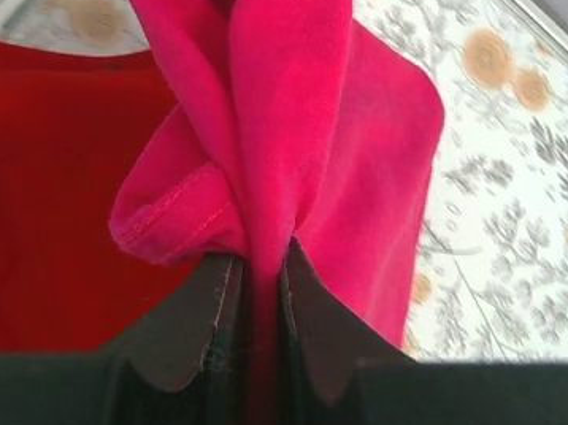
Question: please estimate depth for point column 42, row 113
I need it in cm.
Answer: That's 30.8 cm.

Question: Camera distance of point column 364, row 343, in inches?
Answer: I'd say 3.3 in.

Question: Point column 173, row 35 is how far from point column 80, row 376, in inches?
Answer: It comes to 4.2 in.

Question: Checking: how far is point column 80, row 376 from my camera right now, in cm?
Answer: It's roughly 3.6 cm from the lens.

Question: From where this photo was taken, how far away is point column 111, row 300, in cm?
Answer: That's 31.3 cm.

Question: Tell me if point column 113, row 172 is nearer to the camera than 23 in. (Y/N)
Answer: Y.

